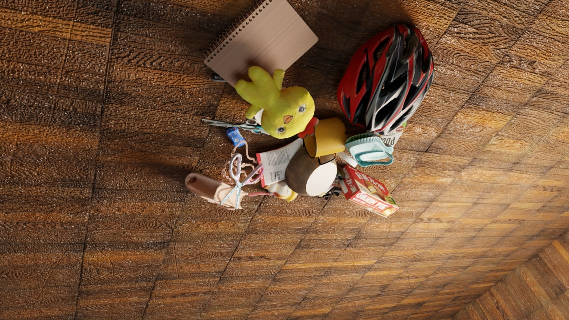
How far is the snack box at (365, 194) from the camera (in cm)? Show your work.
Edge pixels: (341, 179), (397, 209)
Real span ≈ 21.0 cm
Apparent span = √((397 - 341)² + (209 - 179)²) = 64 px
Focal length ≈ 410 px
Distance = focal length × real span / apparent span = 410 × 21.0 / 64 = 134.5 cm
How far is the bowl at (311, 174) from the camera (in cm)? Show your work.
Edge pixels: (285, 170), (337, 170)
Real span ≈ 15.1 cm
Apparent span = 337 - 285 = 52 px
Distance = focal length × real span / apparent span = 410 × 15.1 / 52 = 119.1 cm
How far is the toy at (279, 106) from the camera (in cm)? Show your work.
Edge pixels: (238, 80), (302, 132)
Real span ≈ 18.5 cm
Apparent span = √((302 - 238)² + (132 - 80)²) = 82 px
Distance = focal length × real span / apparent span = 410 × 18.5 / 82 = 92.5 cm
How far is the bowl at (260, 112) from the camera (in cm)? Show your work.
Edge pixels: (283, 87), (258, 124)
Real span ≈ 10.8 cm
Apparent span = √((283 - 258)² + (124 - 87)²) = 45 px
Distance = focal length × real span / apparent span = 410 × 10.8 / 45 = 98.4 cm
